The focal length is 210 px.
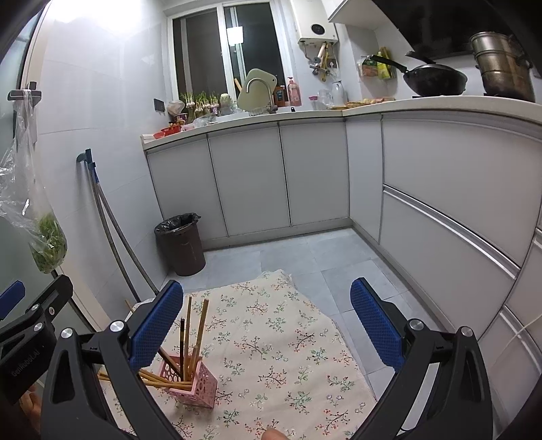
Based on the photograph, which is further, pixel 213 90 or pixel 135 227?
pixel 213 90

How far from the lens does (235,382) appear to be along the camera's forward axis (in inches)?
12.73

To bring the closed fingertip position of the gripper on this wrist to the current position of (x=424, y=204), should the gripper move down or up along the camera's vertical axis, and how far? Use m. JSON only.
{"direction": "up", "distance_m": 0.105}

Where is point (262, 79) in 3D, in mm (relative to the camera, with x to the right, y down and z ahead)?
(-39, -1054, 1256)

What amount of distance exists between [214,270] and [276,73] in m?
1.702

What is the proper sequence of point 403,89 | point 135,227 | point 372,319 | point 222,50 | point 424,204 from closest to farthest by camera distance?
point 372,319 < point 424,204 < point 135,227 < point 403,89 < point 222,50

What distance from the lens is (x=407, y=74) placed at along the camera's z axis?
57.8 centimetres

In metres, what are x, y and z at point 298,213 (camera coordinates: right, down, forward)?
(0.198, -0.068, 1.303)

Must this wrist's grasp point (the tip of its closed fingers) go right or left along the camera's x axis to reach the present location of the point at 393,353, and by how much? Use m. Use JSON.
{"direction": "right", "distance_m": 0.049}

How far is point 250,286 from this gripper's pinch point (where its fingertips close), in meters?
0.473

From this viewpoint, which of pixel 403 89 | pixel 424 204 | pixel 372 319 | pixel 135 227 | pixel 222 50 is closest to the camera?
pixel 372 319

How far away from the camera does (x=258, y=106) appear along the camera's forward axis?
4.517 ft

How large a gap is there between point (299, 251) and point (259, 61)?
5.502 ft

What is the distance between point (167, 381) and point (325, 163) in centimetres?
124.1

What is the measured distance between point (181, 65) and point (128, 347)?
2164 mm

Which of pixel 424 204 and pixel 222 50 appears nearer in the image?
pixel 424 204

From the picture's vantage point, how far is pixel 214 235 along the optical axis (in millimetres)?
1319

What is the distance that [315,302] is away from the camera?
0.835 meters

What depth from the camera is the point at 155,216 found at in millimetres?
1140

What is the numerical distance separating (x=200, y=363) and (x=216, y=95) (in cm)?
185.8

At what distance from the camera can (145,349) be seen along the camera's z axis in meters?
0.064

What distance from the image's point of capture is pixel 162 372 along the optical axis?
25.9cm

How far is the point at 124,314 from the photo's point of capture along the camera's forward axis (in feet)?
2.177

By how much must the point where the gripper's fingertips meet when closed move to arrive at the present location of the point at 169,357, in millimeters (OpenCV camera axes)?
(-175, 202, 155)

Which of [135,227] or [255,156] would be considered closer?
[135,227]

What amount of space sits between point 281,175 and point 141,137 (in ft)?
2.905

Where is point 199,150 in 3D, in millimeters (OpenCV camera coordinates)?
(-386, -419, 1095)
